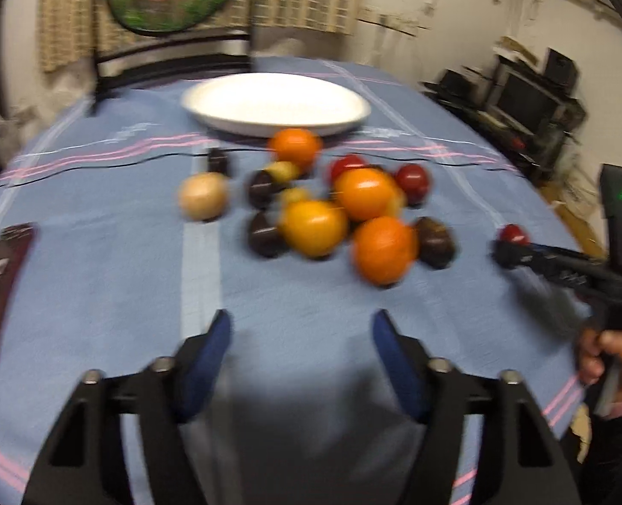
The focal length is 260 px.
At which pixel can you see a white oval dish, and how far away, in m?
(275,101), 0.363 m

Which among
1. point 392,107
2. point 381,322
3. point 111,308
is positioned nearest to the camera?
point 381,322

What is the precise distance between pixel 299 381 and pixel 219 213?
0.136 metres

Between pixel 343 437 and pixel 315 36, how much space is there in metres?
1.335

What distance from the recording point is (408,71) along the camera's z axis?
3.622 ft

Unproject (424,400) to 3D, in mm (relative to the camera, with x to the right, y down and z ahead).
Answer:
(34, 45, 65)

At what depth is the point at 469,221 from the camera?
245 millimetres

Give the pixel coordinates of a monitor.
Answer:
(523,97)

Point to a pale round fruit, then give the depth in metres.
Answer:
(203, 195), 0.181 metres

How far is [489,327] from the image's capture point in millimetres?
166

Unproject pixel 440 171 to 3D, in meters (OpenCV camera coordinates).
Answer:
(0.167, -0.103, 0.297)

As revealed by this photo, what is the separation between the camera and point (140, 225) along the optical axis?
0.585 ft

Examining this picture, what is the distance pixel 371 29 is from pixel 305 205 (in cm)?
130.2

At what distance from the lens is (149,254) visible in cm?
16.3

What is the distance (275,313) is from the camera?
0.152 m

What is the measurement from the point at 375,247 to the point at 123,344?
0.165 m

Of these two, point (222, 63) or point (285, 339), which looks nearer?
point (285, 339)

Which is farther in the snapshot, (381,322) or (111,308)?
(111,308)

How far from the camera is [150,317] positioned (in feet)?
0.440

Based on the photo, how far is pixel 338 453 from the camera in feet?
0.340
